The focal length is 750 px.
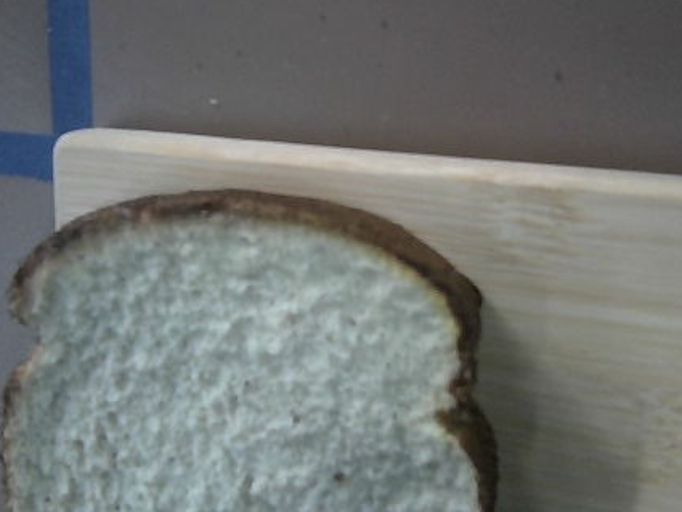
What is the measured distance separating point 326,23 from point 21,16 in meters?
0.067

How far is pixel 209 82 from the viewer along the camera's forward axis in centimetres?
15.5

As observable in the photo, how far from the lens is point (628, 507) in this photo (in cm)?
14.1

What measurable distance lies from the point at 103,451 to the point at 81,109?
0.242 ft

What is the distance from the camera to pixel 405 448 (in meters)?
0.131

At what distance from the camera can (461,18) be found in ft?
0.465

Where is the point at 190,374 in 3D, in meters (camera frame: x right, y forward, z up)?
(-0.029, 0.140, -0.023)

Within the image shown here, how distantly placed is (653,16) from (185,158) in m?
0.089

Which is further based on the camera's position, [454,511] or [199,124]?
[199,124]

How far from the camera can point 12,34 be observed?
162 millimetres

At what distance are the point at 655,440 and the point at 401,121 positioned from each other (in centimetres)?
7.6

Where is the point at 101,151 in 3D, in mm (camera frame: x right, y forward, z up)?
(-48, 149, 21)

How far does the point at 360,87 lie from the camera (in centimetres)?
14.8

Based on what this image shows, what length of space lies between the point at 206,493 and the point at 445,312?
6.2cm

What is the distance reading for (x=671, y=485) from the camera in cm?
13.8

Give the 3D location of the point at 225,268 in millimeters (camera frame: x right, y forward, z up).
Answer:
(-21, 133, -2)

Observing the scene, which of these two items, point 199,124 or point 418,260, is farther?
point 199,124

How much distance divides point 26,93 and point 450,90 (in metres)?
0.092

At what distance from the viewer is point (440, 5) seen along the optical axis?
14.2 centimetres

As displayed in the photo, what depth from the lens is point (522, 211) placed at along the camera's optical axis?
13.3cm
